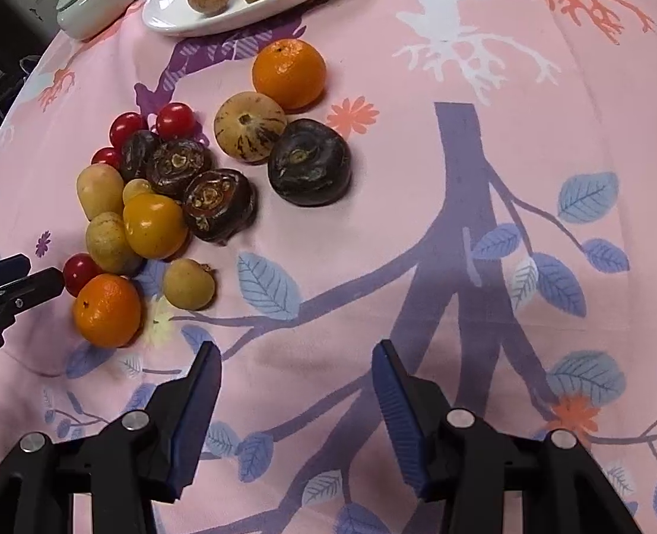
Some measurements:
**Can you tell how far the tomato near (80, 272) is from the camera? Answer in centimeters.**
20.3cm.

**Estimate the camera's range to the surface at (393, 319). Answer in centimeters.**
16.5cm.

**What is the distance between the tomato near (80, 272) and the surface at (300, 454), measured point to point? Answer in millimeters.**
181mm.

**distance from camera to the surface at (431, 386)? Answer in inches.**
3.7in.

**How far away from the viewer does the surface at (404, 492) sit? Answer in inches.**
5.4in.

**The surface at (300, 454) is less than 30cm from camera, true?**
Yes.

